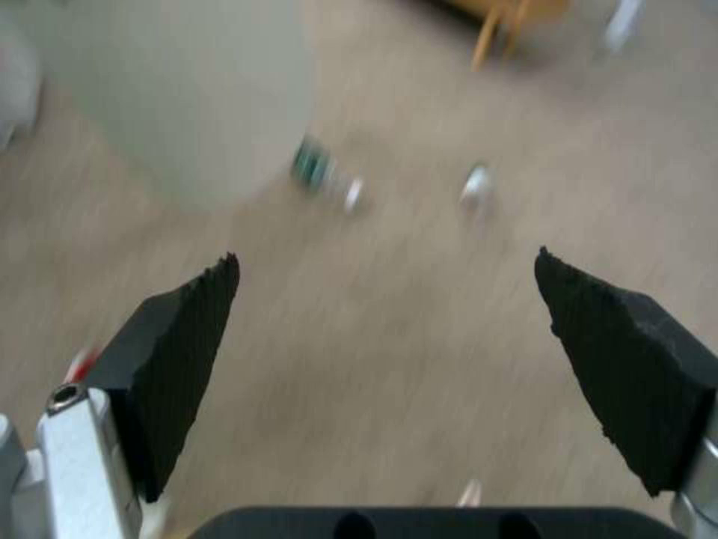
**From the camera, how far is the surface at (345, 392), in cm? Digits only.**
52.7

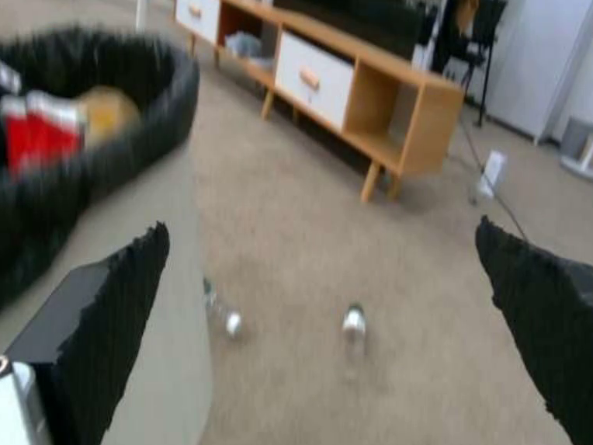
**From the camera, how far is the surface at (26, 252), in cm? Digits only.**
17.4

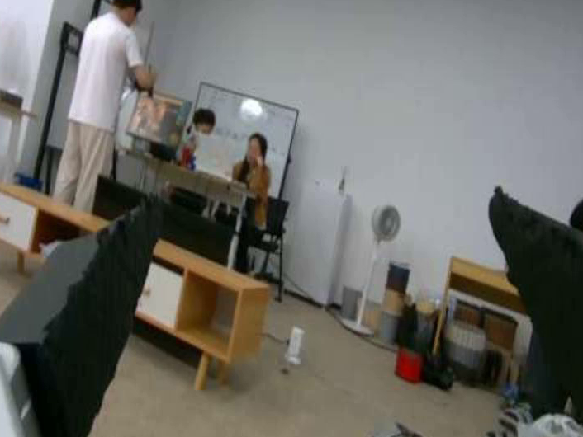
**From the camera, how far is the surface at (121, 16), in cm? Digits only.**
294.4

